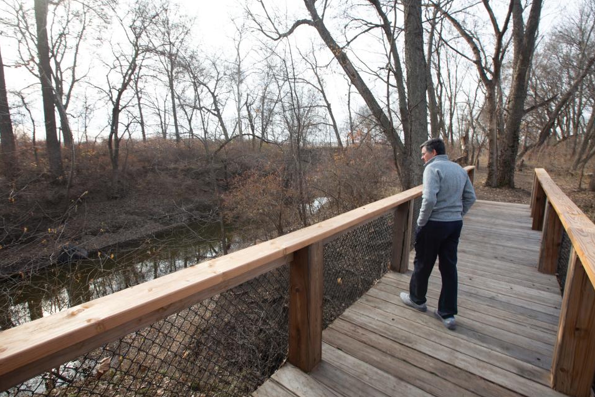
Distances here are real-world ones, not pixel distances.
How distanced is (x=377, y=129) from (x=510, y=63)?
12093 millimetres

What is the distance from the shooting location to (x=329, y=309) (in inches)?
142

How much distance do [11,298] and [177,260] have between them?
545cm

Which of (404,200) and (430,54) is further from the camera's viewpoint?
(430,54)

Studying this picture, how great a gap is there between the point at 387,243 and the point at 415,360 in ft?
6.49

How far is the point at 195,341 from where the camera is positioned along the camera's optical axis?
2.26 m

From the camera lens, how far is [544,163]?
71.5ft

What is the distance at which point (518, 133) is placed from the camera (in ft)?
33.7

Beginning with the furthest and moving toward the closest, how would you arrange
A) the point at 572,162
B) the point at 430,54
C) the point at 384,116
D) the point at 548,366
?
the point at 572,162 → the point at 430,54 → the point at 384,116 → the point at 548,366

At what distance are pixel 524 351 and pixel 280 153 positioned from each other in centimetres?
1173

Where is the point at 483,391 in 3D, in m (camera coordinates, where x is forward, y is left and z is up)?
(1.87, -1.23, -1.28)

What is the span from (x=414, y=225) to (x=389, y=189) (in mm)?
8761

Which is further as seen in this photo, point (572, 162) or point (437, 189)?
point (572, 162)

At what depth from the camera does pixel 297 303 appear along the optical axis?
6.26 feet

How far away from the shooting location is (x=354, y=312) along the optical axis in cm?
275

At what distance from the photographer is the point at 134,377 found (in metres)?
1.33

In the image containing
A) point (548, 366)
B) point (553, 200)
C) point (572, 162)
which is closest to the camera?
point (548, 366)

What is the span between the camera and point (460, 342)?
2331 millimetres

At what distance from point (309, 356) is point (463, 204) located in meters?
1.85

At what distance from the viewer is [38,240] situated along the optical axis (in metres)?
7.78

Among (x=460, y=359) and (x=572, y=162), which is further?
(x=572, y=162)

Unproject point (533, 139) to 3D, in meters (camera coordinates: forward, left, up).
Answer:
(24.95, -20.85, 5.17)

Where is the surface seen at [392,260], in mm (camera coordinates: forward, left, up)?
(3576, -1198, -781)
